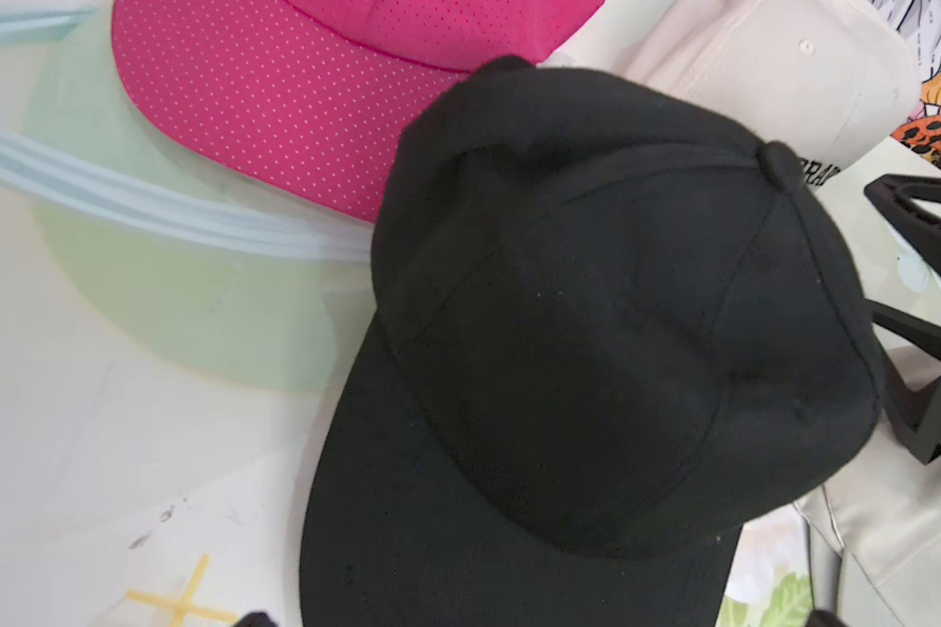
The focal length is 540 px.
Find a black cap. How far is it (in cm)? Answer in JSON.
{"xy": [616, 373], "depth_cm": 14.2}
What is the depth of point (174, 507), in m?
0.18
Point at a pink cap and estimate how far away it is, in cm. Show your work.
Position in the image: (313, 1)
Opposite edges: (113, 49), (553, 49)
Size in pixels = 553 − 113 = 440 px
Real size ≈ 19.3 cm
Distance from the camera = focal length × real size / size in pixels = 540 × 19.3 / 440 = 23.7 cm
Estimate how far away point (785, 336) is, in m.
0.17
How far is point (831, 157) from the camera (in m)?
0.31
